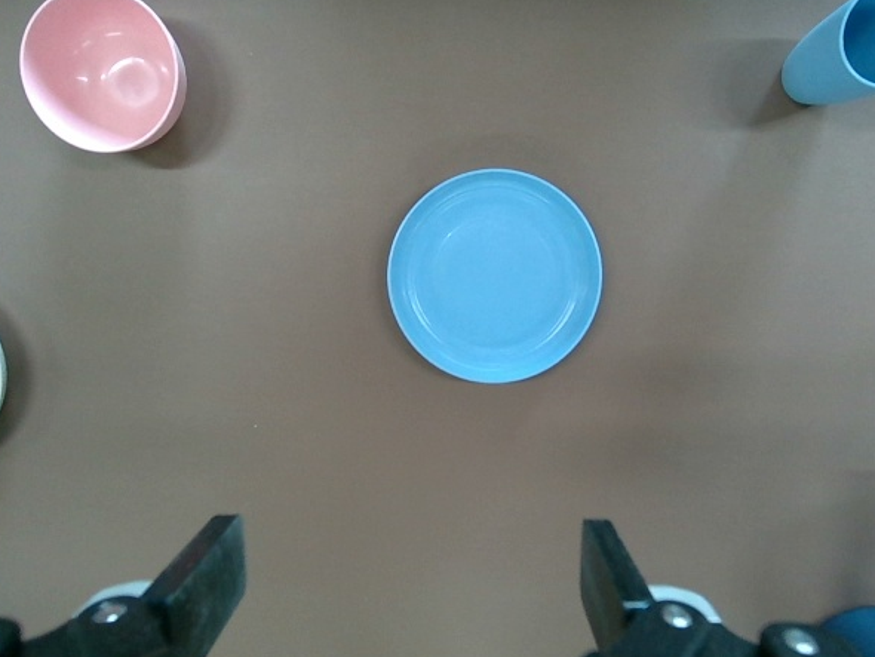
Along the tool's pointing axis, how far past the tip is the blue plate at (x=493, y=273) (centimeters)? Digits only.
39.4
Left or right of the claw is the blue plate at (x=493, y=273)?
right
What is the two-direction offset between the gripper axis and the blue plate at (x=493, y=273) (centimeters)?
5.0 right and 6.3 up
